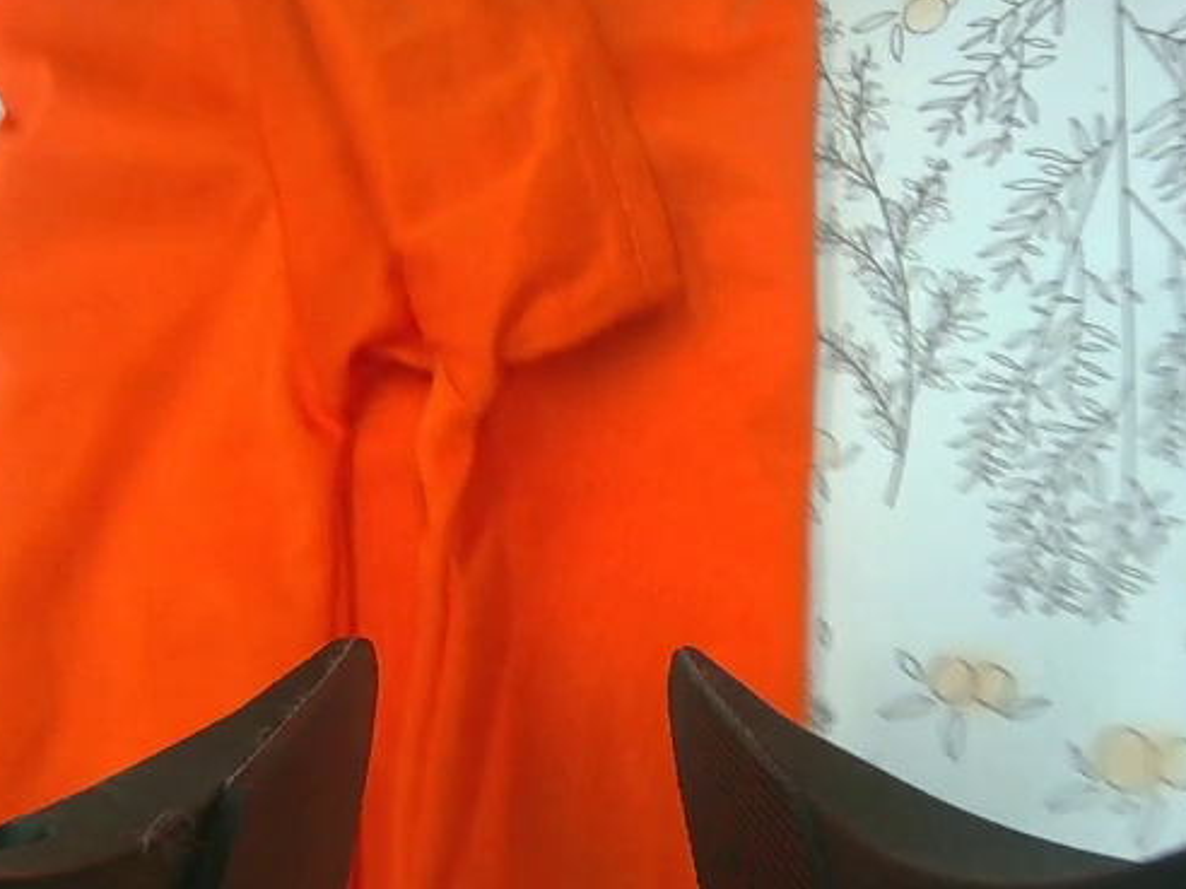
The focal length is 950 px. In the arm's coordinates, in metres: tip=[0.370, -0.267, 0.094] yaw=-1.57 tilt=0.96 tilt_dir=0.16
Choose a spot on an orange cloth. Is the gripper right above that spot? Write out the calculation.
Orange cloth: pixel (401, 292)
Spot straight below the gripper: (583, 652)
Offset right in the image ~ -0.039 m
Offset up in the image ~ 0.081 m
Image right, in the arm's axes = (cos(yaw), sin(yaw)) = (cos(-1.57), sin(-1.57)) = (0.001, -1.000)
Image up, in the arm's axes = (-sin(yaw), cos(yaw)) = (1.000, 0.001)
Move = offset right * image right + offset up * image up = -0.039 * (0.001, -1.000) + 0.081 * (1.000, 0.001) = (0.081, 0.039) m
Goal = tip + move = (0.370, -0.267) + (0.081, 0.039) = (0.451, -0.228) m
Length of the move = sqrt(0.081**2 + 0.039**2) = 0.090 m
Lined up (within 0.02 m)? 0.090 >= 0.02, so no
